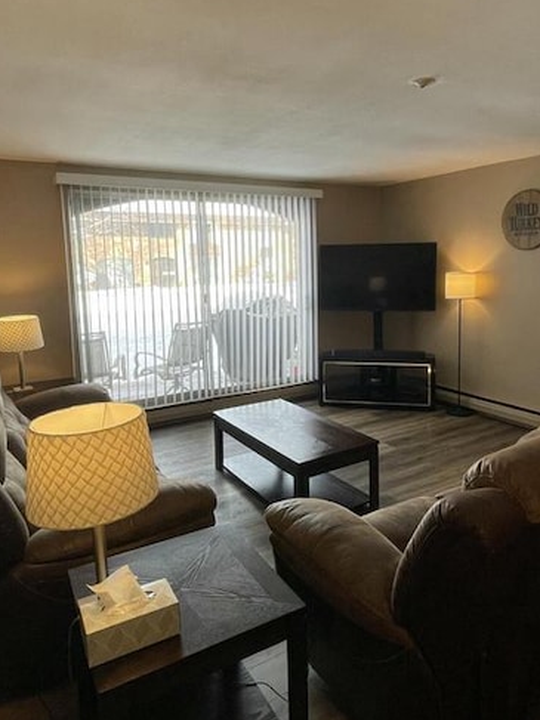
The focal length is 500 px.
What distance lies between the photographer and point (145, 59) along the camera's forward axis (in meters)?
1.98

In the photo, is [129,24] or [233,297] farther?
[233,297]

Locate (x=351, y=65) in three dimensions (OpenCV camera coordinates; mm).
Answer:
(352, -1260, 2021)

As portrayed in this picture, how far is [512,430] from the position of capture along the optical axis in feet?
13.9

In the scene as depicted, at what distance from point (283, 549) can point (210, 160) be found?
324 cm

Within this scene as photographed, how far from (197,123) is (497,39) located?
1.73 m

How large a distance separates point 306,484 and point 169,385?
2.34m

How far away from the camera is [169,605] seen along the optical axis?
127 centimetres

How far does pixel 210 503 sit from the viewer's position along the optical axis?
214cm

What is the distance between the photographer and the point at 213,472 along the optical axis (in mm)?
3653

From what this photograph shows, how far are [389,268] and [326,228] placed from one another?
86 cm

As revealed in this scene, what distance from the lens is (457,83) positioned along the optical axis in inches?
87.6

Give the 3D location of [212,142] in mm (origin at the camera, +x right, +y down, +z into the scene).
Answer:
(-386, -1510, 3375)

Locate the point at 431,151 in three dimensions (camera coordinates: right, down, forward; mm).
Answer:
(1274, -1646, 3721)

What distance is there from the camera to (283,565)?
5.92ft

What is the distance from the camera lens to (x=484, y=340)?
4617 mm

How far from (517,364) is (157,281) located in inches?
131

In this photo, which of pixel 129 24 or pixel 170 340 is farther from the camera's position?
pixel 170 340

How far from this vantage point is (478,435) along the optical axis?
13.6 ft

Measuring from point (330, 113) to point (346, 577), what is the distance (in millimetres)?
2363

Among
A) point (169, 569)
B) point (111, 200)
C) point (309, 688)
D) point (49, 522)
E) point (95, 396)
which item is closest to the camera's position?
point (49, 522)

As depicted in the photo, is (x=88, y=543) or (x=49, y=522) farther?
(x=88, y=543)

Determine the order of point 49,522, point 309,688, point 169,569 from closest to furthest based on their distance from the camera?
point 49,522 < point 169,569 < point 309,688
